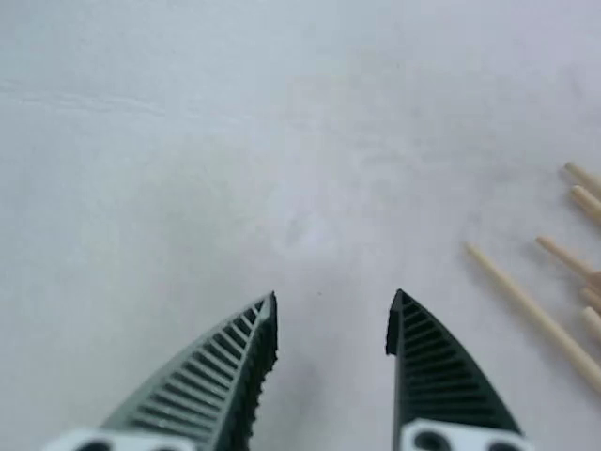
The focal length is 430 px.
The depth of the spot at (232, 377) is 9.8 centimeters.
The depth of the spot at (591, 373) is 13.1 centimeters.
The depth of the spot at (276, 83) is 19.6 centimeters.
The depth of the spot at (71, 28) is 23.8 centimeters.
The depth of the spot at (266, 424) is 14.8 centimeters.
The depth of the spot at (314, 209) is 17.1 centimeters.
